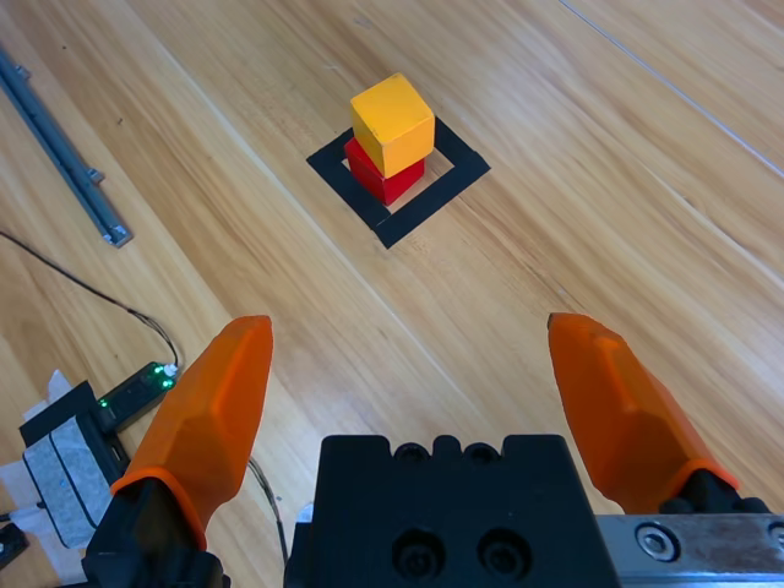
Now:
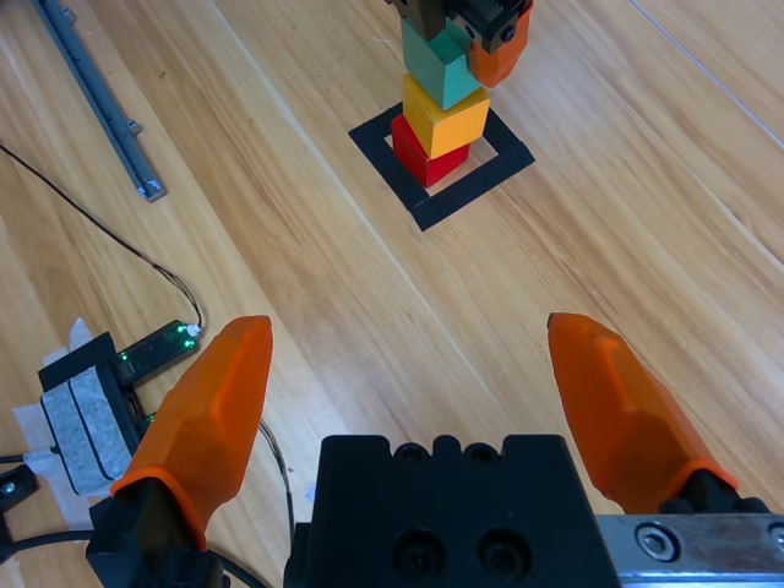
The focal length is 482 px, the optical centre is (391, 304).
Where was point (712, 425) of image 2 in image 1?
[688, 409]
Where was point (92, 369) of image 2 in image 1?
[72, 419]
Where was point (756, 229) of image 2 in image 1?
[710, 213]
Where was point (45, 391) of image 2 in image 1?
[27, 446]
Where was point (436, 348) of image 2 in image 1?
[411, 362]
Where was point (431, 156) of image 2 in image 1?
[386, 175]
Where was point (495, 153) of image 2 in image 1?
[451, 165]
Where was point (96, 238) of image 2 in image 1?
[67, 288]
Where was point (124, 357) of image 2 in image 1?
[103, 403]
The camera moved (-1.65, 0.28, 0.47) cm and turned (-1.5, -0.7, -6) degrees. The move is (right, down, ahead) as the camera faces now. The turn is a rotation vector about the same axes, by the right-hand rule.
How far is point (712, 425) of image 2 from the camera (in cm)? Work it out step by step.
Match in image 1: (688, 409)
Lens distortion: small
Corrected for the turn = (688, 409) rotated by (1.5, 0.7, 6) degrees = (682, 427)
Parallax in x = 682 - 712 = -30 px
Pixels from centre = 682 - 391 = 291 px
Depth = (focal length * move right - pixels from centre * move ahead) / parallax = (482 * (-1.65) - 291 * 0.47) / (-30) = (-795.3 - 136.77) / (-30) = -932.07 / (-30) = 31.1 cm
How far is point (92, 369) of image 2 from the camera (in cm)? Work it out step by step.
Match in image 1: (72, 419)
Lens distortion: small
Corrected for the turn = (72, 419) rotated by (1.5, 0.7, 6) degrees = (72, 372)
Parallax in x = 72 - 92 = -20 px
Pixels from centre = 72 - 391 = -319 px
Depth = (focal length * move right - pixels from centre * move ahead) / parallax = (482 * (-1.65) - (-319) * 0.47) / (-20) = (-795.3 - (-149.93)) / (-20) = -645.37 / (-20) = 32.3 cm
